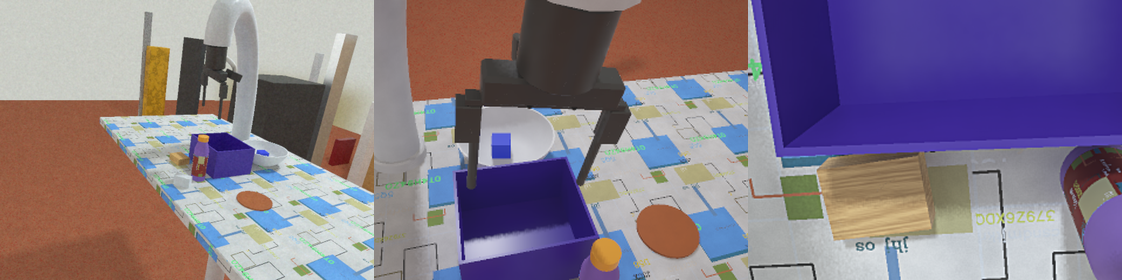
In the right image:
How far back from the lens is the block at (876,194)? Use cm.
28.5
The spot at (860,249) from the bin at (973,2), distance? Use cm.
16.0
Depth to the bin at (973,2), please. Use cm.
27.1
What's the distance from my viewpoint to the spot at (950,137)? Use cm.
21.1
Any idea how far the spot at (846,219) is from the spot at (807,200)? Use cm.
3.7
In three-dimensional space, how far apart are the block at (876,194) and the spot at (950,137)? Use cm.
8.9
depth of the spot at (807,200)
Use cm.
31.4
